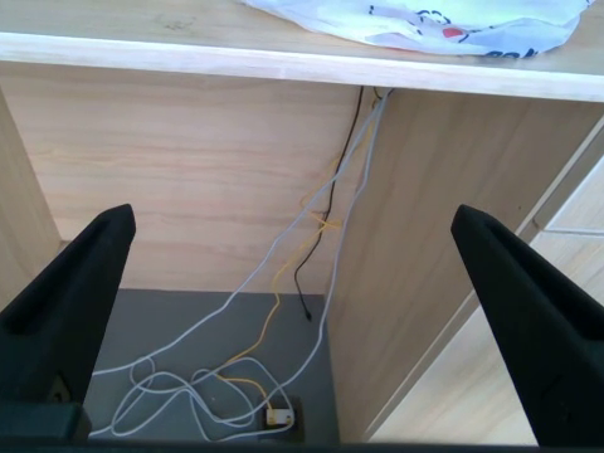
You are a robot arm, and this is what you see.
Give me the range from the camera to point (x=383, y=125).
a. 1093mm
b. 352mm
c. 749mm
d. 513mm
c. 749mm
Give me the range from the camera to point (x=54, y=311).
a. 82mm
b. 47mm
a. 82mm
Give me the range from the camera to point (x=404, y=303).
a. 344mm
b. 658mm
b. 658mm
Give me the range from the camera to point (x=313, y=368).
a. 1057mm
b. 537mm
a. 1057mm
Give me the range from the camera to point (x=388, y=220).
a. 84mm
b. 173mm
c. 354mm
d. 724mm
d. 724mm
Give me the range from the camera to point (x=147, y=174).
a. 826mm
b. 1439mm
a. 826mm
